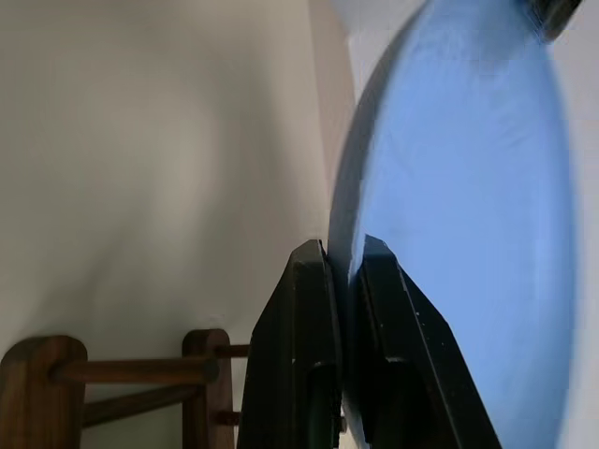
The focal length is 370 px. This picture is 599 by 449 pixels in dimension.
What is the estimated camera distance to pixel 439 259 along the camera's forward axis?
0.142 metres

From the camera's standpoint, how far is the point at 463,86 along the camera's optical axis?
146mm

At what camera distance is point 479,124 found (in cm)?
15.9

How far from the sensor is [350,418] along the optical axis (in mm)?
72

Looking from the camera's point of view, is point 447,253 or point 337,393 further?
point 447,253

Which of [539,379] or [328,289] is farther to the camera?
[539,379]

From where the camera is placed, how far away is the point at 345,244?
7.4cm

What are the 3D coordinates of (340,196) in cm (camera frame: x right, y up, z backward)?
(1.0, 0.6, -7.9)

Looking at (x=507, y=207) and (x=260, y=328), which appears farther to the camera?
(x=507, y=207)

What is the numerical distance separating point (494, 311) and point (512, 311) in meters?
0.018

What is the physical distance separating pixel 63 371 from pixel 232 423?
11.0cm

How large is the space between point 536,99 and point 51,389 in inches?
10.02

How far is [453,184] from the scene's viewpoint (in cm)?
14.9

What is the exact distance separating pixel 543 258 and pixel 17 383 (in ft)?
0.818

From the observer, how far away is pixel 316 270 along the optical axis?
0.072 metres

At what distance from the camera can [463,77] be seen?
0.145 metres

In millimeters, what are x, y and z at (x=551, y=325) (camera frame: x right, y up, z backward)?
(137, -54, -195)

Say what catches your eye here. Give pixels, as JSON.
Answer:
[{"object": "wooden dish rack", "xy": [132, 371]}]
